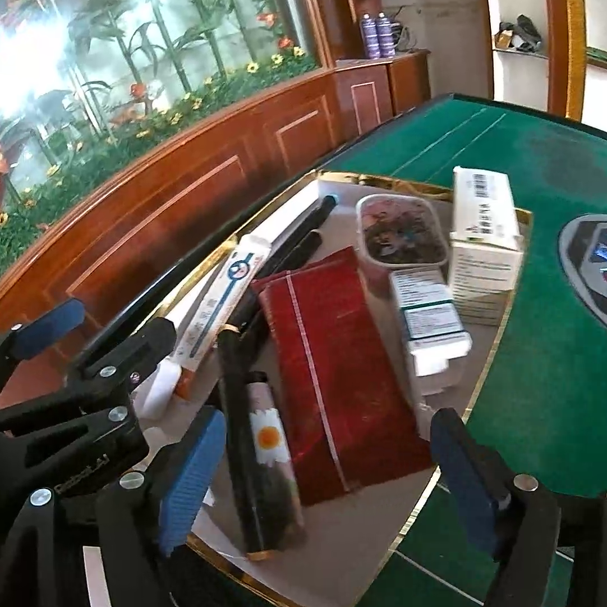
Pushing the larger white box located at (487, 236) from its right side in the image, would it travel toward the edge or the middle of the photo? -> the middle
Turning the image 90 degrees clockwise, in which half would the larger white box located at (487, 236) land, bottom or top? -> bottom
